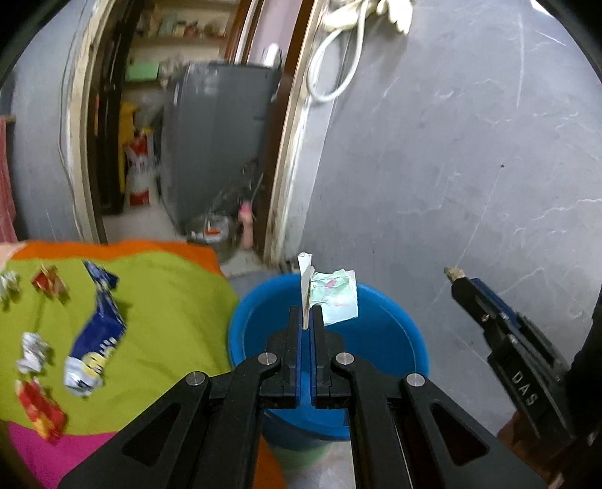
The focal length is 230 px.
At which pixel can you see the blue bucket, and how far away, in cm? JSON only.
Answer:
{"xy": [394, 338], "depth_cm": 32.7}

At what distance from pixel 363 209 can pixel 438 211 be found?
257mm

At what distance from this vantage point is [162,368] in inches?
5.56

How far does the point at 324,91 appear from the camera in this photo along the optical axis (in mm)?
657

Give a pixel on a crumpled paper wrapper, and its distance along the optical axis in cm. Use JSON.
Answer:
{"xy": [330, 297], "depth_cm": 13.9}

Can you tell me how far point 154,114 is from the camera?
105.6cm

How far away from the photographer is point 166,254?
10.26 inches

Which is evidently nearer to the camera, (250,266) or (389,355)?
(389,355)

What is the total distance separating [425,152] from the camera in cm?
49.7

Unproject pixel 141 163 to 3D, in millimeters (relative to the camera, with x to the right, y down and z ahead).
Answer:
(-1003, -564, 1101)

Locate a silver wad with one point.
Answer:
[33, 352]

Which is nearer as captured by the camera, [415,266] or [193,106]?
[415,266]

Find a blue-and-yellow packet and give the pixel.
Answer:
(95,331)

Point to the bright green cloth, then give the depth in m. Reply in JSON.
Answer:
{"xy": [169, 308], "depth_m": 0.195}

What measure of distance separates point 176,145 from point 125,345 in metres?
0.927

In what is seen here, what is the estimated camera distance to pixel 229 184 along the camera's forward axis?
41.37 inches

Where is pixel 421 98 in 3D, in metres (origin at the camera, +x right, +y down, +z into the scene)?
(0.318, -0.413, 0.452)

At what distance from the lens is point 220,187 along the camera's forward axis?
1.041 m

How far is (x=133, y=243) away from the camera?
259 mm

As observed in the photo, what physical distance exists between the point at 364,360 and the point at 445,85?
65.4cm

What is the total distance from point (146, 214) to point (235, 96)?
880mm

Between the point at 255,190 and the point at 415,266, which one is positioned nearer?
the point at 415,266

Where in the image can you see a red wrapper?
[39, 410]
